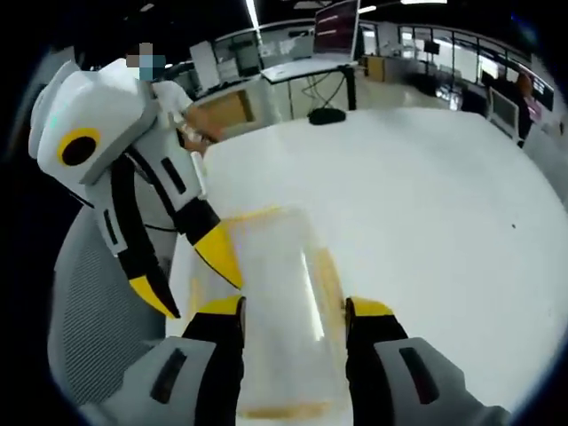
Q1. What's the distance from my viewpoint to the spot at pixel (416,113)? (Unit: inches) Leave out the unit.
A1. 17.4

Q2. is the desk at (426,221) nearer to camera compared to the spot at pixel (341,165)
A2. yes

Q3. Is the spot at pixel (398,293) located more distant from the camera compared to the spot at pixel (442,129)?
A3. no

